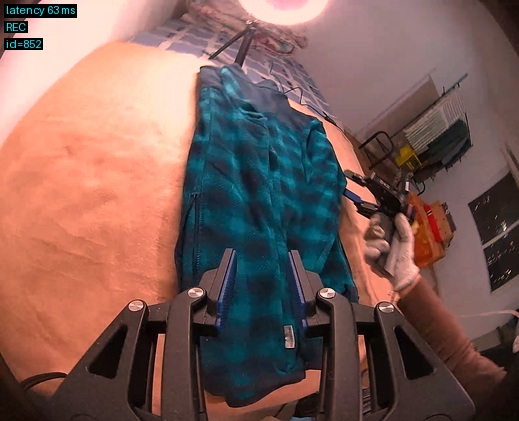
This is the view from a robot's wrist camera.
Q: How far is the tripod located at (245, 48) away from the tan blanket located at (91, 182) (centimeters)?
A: 58.9
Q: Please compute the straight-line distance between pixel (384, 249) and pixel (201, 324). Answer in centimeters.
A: 40.7
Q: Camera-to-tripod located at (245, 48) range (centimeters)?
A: 49.2
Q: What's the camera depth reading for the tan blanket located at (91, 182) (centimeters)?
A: 18.7
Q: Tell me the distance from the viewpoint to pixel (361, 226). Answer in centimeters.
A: 50.4
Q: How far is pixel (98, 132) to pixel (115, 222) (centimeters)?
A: 15.2
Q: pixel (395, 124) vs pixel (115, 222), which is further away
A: pixel (395, 124)
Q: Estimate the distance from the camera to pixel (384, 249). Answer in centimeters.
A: 35.6
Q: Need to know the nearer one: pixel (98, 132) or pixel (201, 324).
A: pixel (201, 324)
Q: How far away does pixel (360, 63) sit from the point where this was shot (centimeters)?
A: 150.1
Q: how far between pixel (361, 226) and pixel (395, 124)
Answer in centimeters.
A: 264.1
